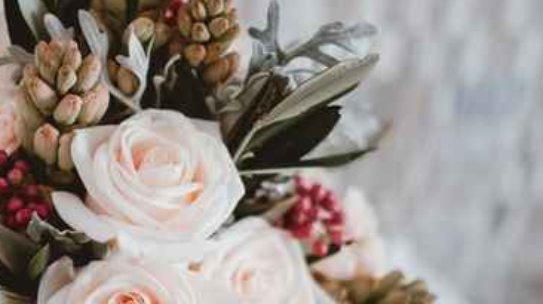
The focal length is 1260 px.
(1) What's the z-distance of the green leaf seen at 322,88 from the camera? Tell me briefly.
Solution: 47.3cm, roughly.
(2) width of the green leaf seen at 322,88? Answer in a sentence.
Solution: That'd be about 1.1cm.
